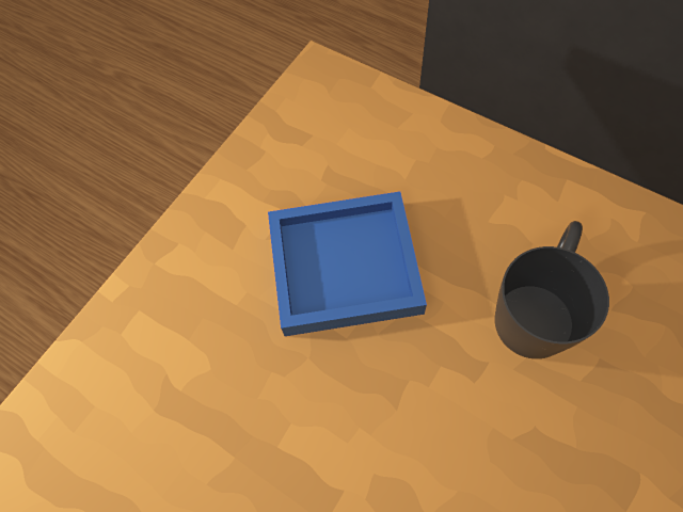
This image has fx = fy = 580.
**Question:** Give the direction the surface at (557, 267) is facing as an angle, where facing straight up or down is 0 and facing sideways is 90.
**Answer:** 84 deg

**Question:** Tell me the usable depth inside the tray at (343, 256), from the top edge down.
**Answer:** 13mm

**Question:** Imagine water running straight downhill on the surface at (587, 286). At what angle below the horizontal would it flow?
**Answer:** 84 deg

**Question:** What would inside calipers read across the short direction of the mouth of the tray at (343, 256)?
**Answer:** 86mm

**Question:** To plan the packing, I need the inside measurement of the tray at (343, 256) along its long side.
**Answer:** 96mm

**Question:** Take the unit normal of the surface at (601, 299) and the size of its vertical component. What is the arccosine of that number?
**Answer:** 85 deg

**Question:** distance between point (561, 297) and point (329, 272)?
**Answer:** 185mm

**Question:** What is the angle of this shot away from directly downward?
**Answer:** 25 deg

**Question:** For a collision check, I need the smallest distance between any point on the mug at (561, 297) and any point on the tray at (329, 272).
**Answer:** 52mm

